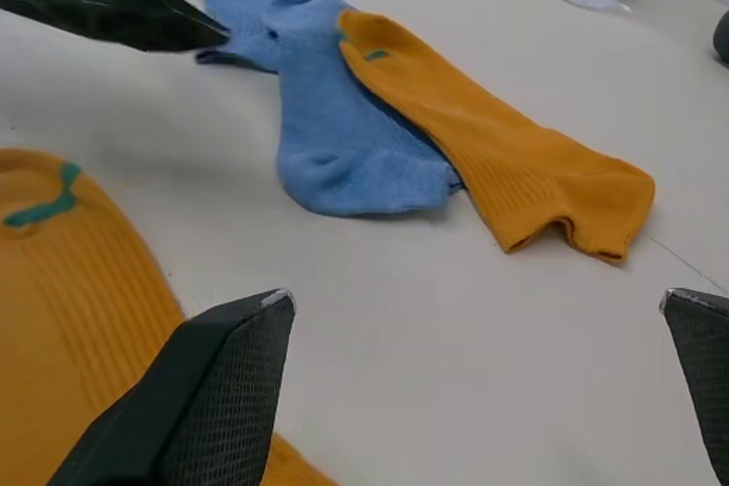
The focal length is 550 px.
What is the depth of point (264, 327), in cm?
8.7
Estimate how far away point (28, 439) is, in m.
0.146
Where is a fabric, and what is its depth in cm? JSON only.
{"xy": [351, 157], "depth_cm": 25.0}
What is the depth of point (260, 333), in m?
0.084
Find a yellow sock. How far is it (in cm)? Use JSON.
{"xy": [531, 178], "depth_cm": 25.3}
